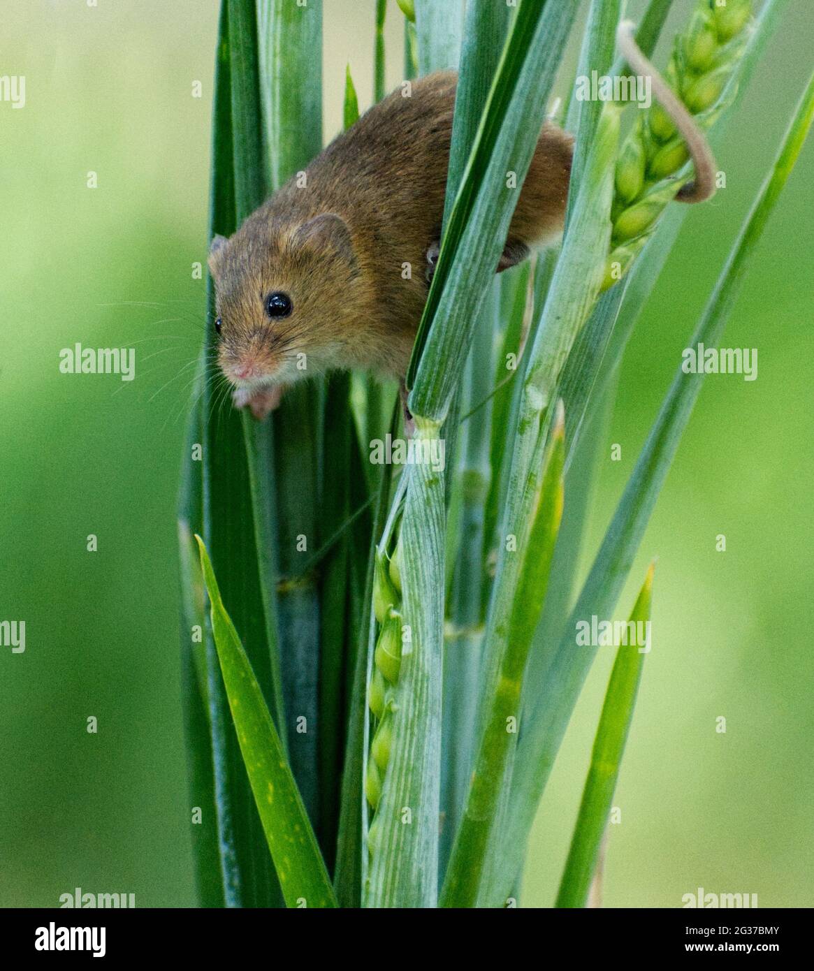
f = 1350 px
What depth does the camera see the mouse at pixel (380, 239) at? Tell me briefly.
The camera is 7.9 inches from the mouse at pixel (380, 239).
